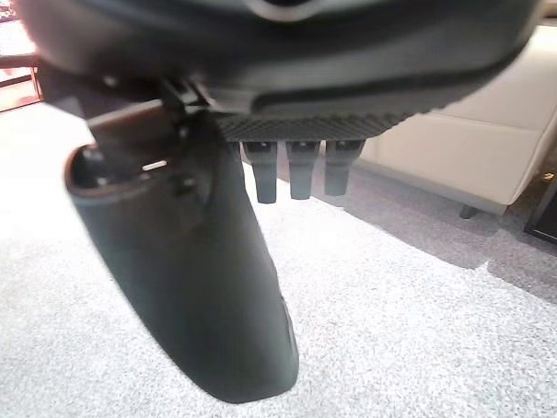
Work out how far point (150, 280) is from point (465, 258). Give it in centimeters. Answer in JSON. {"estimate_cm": 60.7}
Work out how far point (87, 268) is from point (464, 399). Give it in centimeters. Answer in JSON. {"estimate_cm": 78.2}
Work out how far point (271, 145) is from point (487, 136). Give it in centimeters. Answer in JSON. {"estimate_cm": 53.5}
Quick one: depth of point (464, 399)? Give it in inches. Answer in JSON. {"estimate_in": 13.7}
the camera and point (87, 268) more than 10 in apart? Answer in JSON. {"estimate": true}
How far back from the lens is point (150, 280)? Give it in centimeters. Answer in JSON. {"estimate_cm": 6.5}
